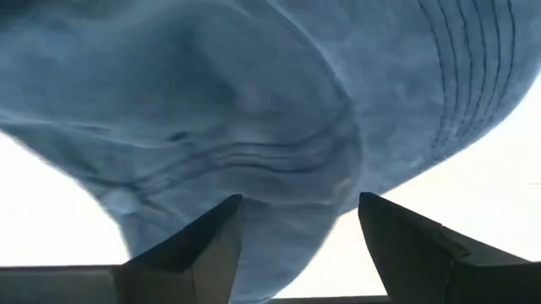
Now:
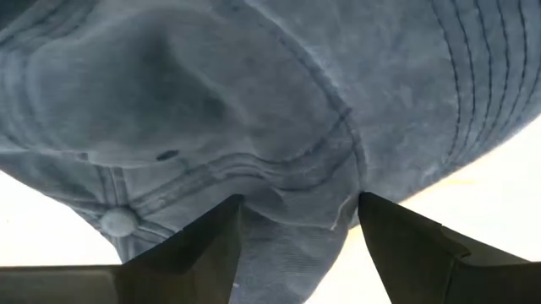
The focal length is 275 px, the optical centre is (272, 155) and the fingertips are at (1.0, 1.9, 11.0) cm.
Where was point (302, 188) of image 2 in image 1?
[299, 176]
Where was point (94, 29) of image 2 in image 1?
[131, 16]
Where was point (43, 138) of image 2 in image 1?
[66, 113]
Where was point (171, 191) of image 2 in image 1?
[175, 172]
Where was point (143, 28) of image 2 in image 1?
[176, 18]
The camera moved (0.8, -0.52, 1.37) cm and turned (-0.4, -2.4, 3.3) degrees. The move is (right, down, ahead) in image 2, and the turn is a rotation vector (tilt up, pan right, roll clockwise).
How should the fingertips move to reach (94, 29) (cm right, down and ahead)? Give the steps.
In image 1: (131, 16)
Lens distortion: small
Corrected for the turn = (131, 16) rotated by (0.4, 2.4, -3.3) degrees = (137, 24)
Parallax in x = 137 - 94 = 43 px
Pixels from centre = 137 - 272 = -135 px
Depth = (focal length · move right - pixels from centre · move ahead) / parallax = (275 · 0.8 - (-135) · 1.37) / 43 = (220 - (-184.95)) / 43 = 404.95 / 43 = 9.4 cm
Right of the camera = (x - centre x) · depth / focal length = (94 - 272) · 9.4 / 275 = -6.1 cm
Down from the camera = (y - centre y) · depth / focal length = (29 - 155) · 9.4 / 275 = -4.3 cm
Offset = (right, down, depth) - fingertips = (-6.1, -4.3, 9.4) - (1.0, 1.9, 11.0) = (-7.1, -6.2, -1.6) cm
Is that point where the fingertips would close? no
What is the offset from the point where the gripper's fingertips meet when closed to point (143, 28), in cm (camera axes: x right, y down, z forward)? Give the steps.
In image 1: (176, 18)
Lens distortion: small
Corrected for the turn = (176, 18) rotated by (0.4, 2.4, -3.3) degrees = (181, 23)
Parallax in x = 181 - 143 = 38 px
Pixels from centre = 181 - 272 = -91 px
Depth = (focal length · move right - pixels from centre · move ahead) / parallax = (275 · 0.8 - (-91) · 1.37) / 38 = (220 - (-124.67)) / 38 = 344.67 / 38 = 9.1 cm
Right of the camera = (x - centre x) · depth / focal length = (143 - 272) · 9.1 / 275 = -4.3 cm
Down from the camera = (y - centre y) · depth / focal length = (28 - 155) · 9.1 / 275 = -4.2 cm
Offset = (right, down, depth) - fingertips = (-4.3, -4.2, 9.1) - (1.0, 1.9, 11.0) = (-5.3, -6.1, -1.9) cm
Is that point where the fingertips would close? no
